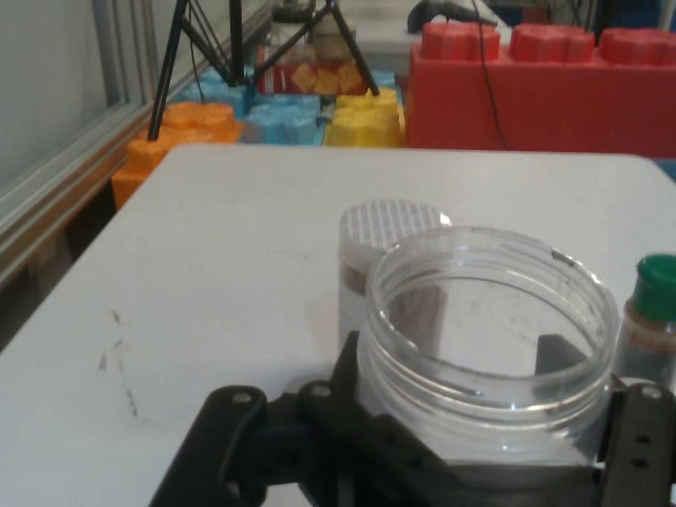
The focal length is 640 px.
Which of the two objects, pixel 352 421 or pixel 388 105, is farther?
pixel 388 105

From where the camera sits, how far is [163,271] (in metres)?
0.51

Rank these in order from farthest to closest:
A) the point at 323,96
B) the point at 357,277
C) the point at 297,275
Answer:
the point at 323,96, the point at 297,275, the point at 357,277

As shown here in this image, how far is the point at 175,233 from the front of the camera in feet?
1.87

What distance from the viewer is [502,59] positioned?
0.96m

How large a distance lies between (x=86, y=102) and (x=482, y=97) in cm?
58.9

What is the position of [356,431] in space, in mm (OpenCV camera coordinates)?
(3, 32, 114)

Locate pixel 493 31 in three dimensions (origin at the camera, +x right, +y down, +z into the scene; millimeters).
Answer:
(226, -328, 958)

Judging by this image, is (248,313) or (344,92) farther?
(344,92)

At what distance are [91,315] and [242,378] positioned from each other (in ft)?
0.43

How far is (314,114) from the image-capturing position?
1076 mm

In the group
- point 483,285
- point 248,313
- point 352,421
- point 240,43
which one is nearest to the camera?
point 352,421

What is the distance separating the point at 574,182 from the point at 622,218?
89 millimetres

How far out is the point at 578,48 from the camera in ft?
3.08

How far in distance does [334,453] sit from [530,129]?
932mm

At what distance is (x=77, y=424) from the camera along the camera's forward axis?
0.37 metres

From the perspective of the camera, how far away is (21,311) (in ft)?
2.75

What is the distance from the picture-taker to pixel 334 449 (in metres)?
0.12

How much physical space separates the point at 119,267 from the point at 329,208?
20.7cm

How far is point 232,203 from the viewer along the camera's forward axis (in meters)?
0.63

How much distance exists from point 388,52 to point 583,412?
4.233 ft

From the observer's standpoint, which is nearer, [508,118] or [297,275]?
[297,275]

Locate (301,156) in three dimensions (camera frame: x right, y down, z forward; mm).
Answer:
(-46, -110, 743)
